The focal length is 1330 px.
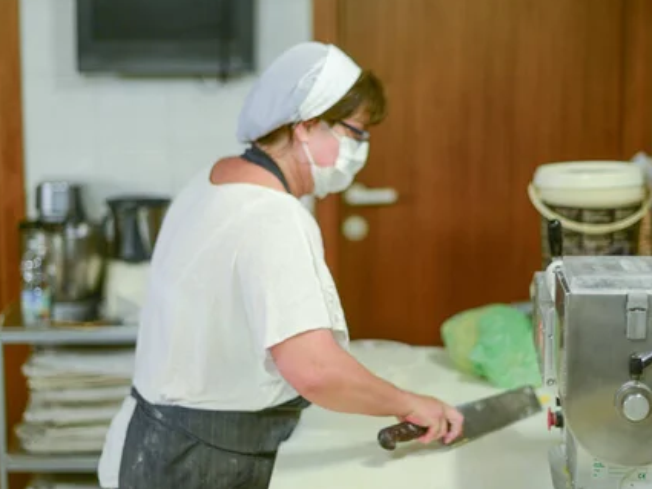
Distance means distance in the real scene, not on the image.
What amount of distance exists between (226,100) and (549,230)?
1.43 meters

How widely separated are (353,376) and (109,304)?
1429mm

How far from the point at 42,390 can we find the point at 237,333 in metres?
1.30

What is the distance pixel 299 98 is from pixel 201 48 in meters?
1.39

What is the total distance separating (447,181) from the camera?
3.81 m

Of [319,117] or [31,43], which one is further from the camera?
[31,43]

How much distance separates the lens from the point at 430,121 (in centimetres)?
378

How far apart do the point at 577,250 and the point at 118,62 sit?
1499 mm

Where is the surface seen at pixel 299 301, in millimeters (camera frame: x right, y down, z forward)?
(-41, 90, 2104)

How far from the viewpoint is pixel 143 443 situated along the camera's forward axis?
2.36 metres

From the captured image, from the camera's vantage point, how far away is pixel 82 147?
12.3 feet

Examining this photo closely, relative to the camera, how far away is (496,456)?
88.4 inches

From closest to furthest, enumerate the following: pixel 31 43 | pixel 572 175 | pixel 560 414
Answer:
pixel 560 414 < pixel 572 175 < pixel 31 43

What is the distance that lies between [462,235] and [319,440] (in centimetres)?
158

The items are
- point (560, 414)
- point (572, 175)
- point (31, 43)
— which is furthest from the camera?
point (31, 43)

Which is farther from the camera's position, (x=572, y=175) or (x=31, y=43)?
(x=31, y=43)

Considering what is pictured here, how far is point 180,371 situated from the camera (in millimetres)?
2266

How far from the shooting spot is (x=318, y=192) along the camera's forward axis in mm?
2462

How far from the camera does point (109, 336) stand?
335 cm

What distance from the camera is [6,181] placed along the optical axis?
12.3 ft

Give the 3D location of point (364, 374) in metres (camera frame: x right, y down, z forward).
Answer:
(0.06, 0.21, 2.15)

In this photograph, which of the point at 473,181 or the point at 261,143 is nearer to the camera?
the point at 261,143

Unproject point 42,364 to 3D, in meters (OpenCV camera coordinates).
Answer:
(-0.72, 0.30, 3.37)
